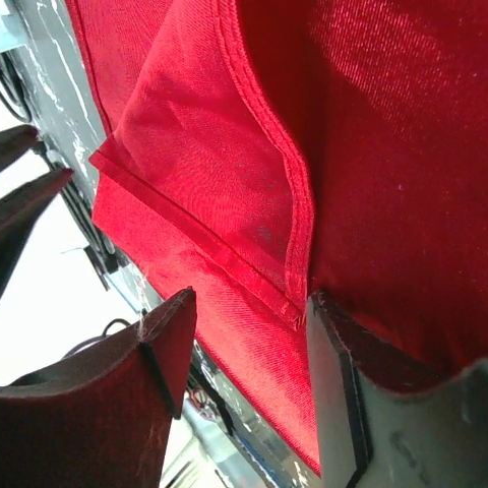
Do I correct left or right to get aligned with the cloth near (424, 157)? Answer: right
